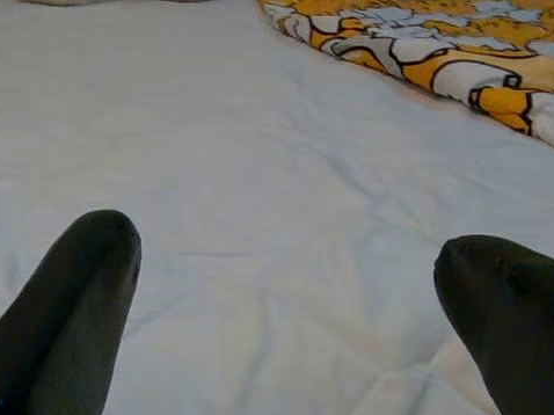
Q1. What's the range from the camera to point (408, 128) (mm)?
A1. 511mm

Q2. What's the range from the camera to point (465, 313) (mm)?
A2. 95mm

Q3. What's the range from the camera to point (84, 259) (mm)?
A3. 79mm

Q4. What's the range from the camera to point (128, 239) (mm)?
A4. 97mm

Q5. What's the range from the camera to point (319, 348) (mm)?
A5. 271mm

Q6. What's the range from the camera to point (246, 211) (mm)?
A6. 370mm

